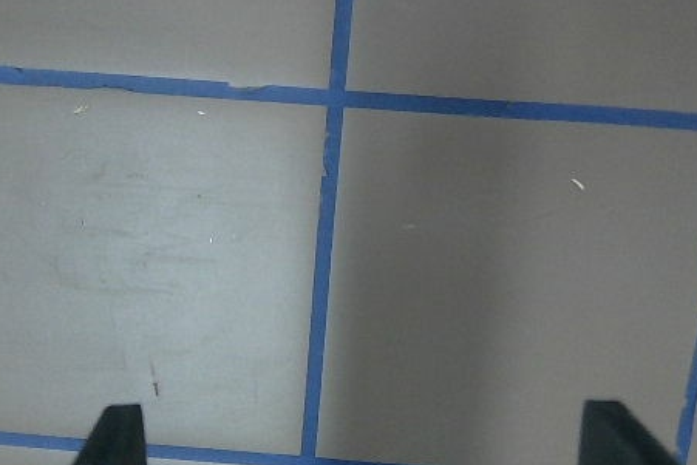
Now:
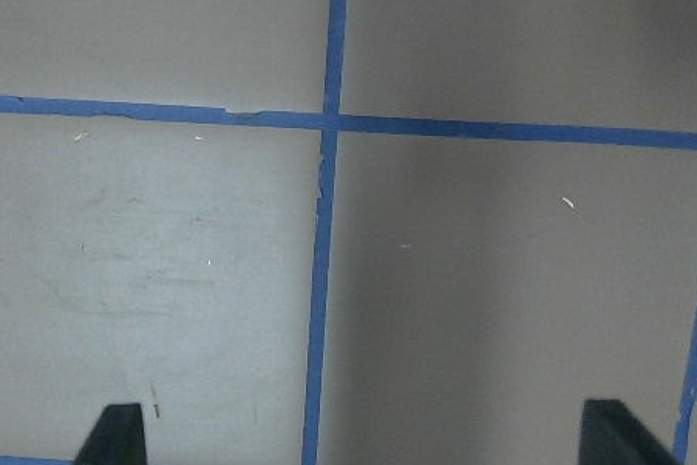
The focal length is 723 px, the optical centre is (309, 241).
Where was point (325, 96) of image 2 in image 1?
[331, 71]
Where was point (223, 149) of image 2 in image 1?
[226, 124]
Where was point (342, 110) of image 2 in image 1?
[348, 86]
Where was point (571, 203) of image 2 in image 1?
[581, 184]
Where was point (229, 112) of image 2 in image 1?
[233, 86]
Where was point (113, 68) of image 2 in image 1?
[114, 40]
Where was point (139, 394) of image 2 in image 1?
[139, 374]
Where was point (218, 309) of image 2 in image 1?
[219, 288]
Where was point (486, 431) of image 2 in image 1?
[488, 415]
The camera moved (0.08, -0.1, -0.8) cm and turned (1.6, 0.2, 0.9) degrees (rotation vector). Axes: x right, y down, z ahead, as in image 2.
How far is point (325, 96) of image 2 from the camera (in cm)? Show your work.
Same point in image 1: (331, 71)
Lens distortion: small
Without the rotation = (331, 71) rotated by (-1.6, -0.2, -0.9) degrees = (326, 92)
Disparity in y = 92 - 96 = -4 px, too small to triangulate
Estimated depth ~ 43.3 cm
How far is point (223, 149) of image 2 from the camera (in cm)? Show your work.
Same point in image 1: (226, 124)
Lens distortion: small
Without the rotation = (226, 124) rotated by (-1.6, -0.2, -0.9) degrees = (222, 146)
Disparity in y = 146 - 149 = -3 px, too small to triangulate
Estimated depth ~ 44.2 cm
